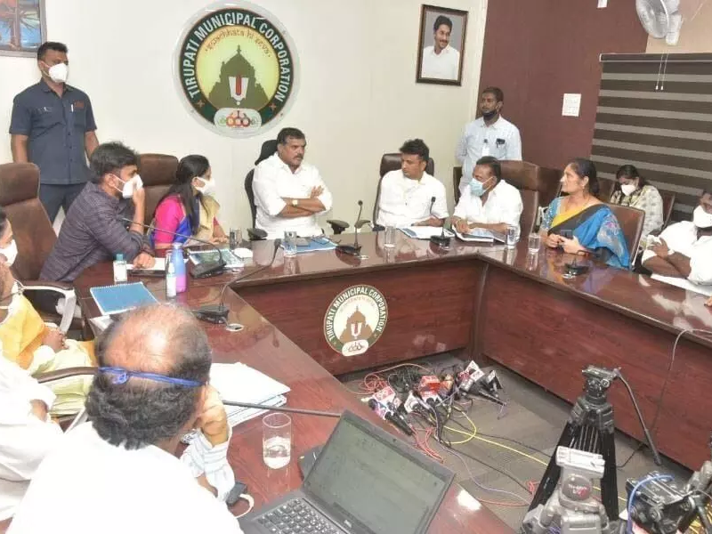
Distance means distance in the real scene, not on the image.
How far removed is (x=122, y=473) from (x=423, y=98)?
476cm

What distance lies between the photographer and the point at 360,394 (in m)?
2.93

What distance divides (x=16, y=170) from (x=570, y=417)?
8.18 feet

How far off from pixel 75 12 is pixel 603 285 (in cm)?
351

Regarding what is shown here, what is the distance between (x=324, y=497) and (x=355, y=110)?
4.14 m

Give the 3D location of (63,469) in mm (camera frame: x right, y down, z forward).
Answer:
(-419, 290, 854)

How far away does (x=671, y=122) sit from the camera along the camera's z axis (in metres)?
4.20

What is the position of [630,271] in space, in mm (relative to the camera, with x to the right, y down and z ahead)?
(1412, 25, 2944)

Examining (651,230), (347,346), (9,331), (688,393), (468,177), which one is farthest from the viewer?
(468,177)

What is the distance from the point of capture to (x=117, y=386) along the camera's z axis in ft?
2.98

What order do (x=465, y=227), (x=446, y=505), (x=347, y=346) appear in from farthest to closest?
(x=465, y=227) > (x=347, y=346) > (x=446, y=505)

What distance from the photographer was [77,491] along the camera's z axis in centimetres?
83

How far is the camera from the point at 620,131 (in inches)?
179

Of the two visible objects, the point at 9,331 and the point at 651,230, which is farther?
the point at 651,230

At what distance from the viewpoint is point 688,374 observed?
2240 millimetres

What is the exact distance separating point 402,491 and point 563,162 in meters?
4.60

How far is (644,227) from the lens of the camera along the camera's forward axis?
13.6 ft

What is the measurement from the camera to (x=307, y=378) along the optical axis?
166 cm

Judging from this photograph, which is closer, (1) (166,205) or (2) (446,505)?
(2) (446,505)

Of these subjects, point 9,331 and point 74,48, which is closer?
point 9,331

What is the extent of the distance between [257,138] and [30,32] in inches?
62.0

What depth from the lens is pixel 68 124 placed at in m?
3.67

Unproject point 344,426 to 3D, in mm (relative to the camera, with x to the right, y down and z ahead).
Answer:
(-22, 321, 1172)
